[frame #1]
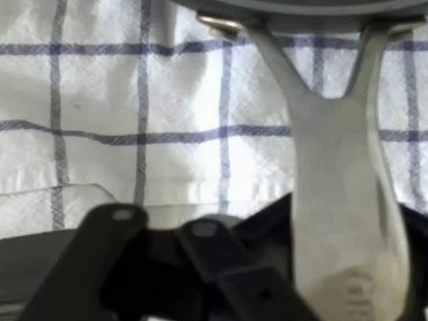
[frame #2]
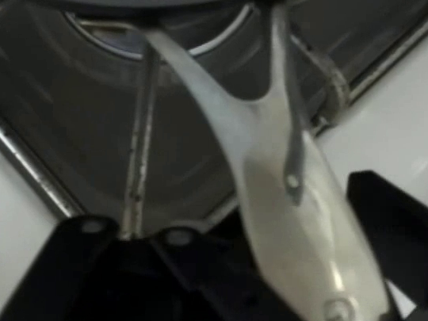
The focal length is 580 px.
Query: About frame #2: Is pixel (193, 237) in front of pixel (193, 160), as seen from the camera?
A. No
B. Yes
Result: B. Yes
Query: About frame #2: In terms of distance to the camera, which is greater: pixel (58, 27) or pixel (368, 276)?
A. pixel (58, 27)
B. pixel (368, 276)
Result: A. pixel (58, 27)
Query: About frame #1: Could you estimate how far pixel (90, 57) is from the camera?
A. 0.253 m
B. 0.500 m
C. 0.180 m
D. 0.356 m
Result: A. 0.253 m
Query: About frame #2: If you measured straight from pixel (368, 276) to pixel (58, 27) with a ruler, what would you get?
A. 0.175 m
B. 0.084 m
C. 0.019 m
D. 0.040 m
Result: A. 0.175 m
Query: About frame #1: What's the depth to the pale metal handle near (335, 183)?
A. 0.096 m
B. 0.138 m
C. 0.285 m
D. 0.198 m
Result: B. 0.138 m
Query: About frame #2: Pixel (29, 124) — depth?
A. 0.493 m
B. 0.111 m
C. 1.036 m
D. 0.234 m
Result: D. 0.234 m
